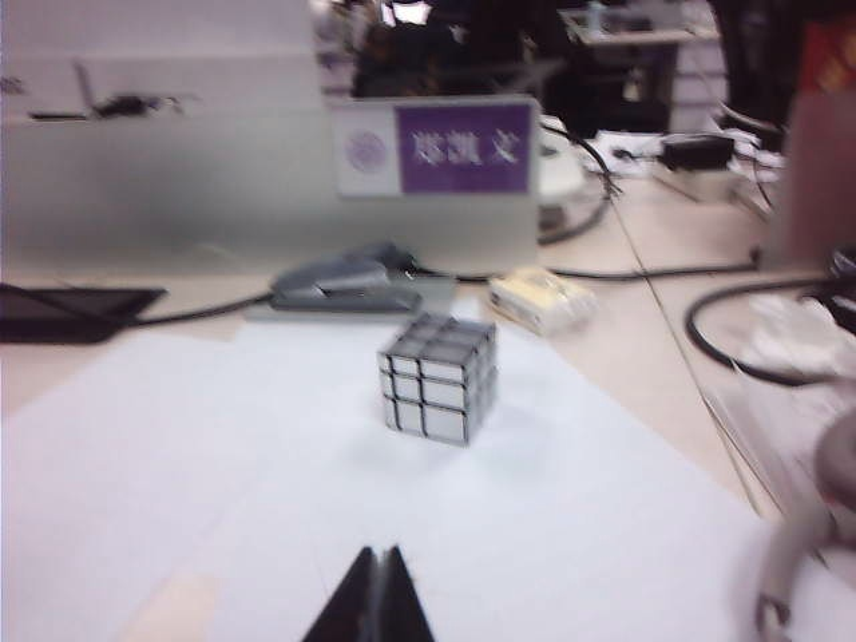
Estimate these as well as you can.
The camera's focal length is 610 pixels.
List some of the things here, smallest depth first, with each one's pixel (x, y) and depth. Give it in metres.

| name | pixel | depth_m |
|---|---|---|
| white checkered cube | [439, 373] | 0.357 |
| white paper sheet | [261, 463] | 0.373 |
| crumpled white tissue | [801, 336] | 0.438 |
| gray stapler | [360, 280] | 0.534 |
| purple name plate | [483, 146] | 0.544 |
| black tablet | [23, 320] | 0.544 |
| black cable | [47, 300] | 0.573 |
| black cable | [753, 265] | 0.589 |
| black cable | [554, 237] | 0.681 |
| white paper sheet | [605, 142] | 1.098 |

